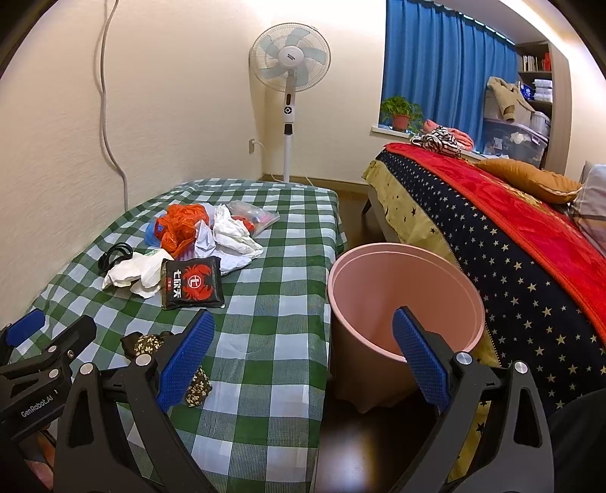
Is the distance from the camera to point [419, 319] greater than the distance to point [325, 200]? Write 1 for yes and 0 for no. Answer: 0
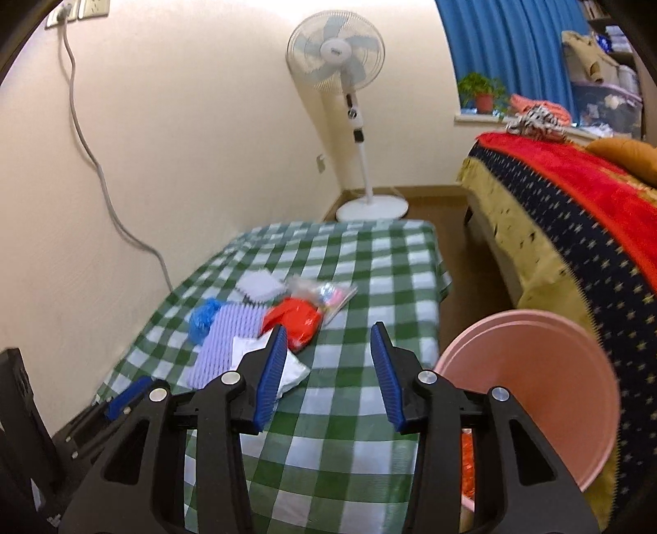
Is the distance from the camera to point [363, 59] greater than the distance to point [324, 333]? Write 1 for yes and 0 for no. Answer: 1
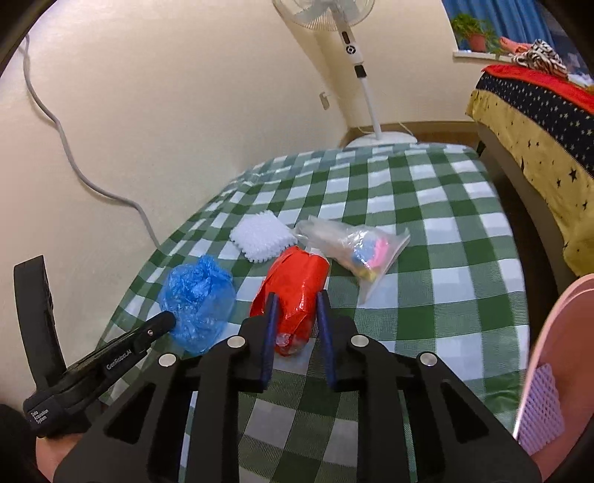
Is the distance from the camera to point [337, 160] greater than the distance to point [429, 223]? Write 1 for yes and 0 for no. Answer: 1
